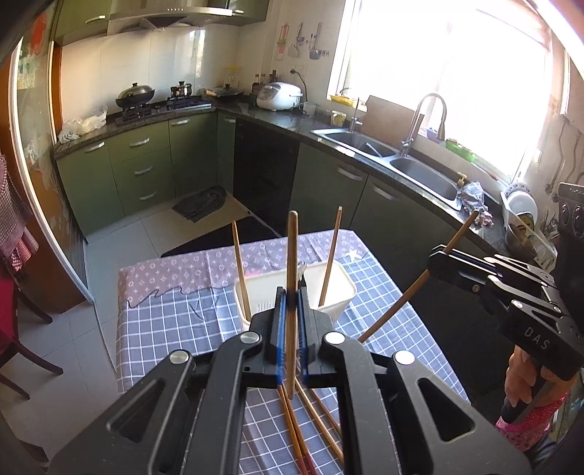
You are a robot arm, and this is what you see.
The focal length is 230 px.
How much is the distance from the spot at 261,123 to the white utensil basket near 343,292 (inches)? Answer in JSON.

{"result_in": 47}

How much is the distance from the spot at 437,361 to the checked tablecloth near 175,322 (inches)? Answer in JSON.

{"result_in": 21}

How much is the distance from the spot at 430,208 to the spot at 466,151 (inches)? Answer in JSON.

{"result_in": 25}

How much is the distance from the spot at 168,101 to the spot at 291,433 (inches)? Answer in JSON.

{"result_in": 82}

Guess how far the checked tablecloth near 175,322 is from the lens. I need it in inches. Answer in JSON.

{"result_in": 14}

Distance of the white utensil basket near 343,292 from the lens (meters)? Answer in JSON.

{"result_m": 0.27}

